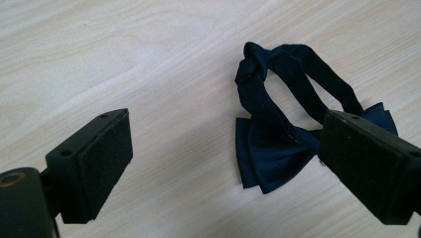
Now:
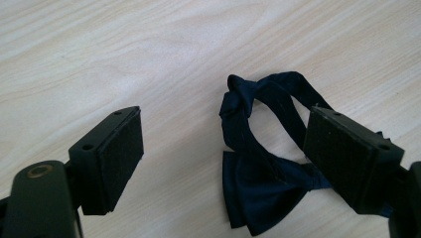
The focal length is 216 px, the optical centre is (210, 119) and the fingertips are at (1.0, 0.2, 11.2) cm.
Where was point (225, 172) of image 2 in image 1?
[238, 137]
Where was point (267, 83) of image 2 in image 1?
[281, 52]
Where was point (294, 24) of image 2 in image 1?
[303, 3]
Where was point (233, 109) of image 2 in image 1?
[249, 74]
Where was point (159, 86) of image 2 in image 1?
[176, 56]
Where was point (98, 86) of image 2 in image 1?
[118, 54]
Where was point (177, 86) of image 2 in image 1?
[193, 57]
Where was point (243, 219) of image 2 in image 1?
[256, 180]
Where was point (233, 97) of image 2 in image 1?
[250, 62]
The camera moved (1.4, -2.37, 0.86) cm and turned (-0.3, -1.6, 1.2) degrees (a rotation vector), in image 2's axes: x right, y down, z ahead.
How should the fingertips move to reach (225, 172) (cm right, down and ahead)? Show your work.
In image 1: (238, 137)
Lens distortion: small
Corrected for the turn = (238, 137) rotated by (0.3, 1.6, -1.2) degrees = (245, 135)
Shift in y = 135 − 172 = -37 px
Pixels from centre = 135 − 119 = 16 px
Depth = (focal length × move down − pixels from centre × move ahead) / shift = (216 × (-2.37) − 16 × 0.86) / (-37) = (-511.92 − 13.76) / (-37) = -525.68 / (-37) = 14.2 cm
Right of the camera = (x − centre x) × depth / focal length = (225 − 210) × 14.2 / 216 = 1.0 cm
Down from the camera = (y − centre y) × depth / focal length = (172 − 119) × 14.2 / 216 = 3.5 cm
Offset = (right, down, depth) − fingertips = (1.0, 3.5, 14.2) − (1.0, 0.2, 11.2) = (0.0, 3.3, 3.0) cm
If I closed now, would that point be between the fingertips? no
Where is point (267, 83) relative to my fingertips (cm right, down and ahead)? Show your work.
In image 1: (281, 52)
Lens distortion: small
Corrected for the turn = (281, 52) rotated by (0.3, 1.6, -1.2) degrees = (286, 49)
Shift in y = 49 − 83 = -34 px
Pixels from centre = 49 − 119 = -70 px
Depth = (focal length × move down − pixels from centre × move ahead) / shift = (216 × (-2.37) − (-70) × 0.86) / (-34) = (-511.92 − (-60.2)) / (-34) = -451.72 / (-34) = 13.3 cm
Right of the camera = (x − centre x) × depth / focal length = (267 − 210) × 13.3 / 216 = 3.5 cm
Down from the camera = (y − centre y) × depth / focal length = (83 − 119) × 13.3 / 216 = -2.2 cm
Offset = (right, down, depth) − fingertips = (3.5, -2.2, 13.3) − (1.0, 0.2, 11.2) = (2.5, -2.4, 2.1) cm
If I closed now, would that point be between the fingertips? no
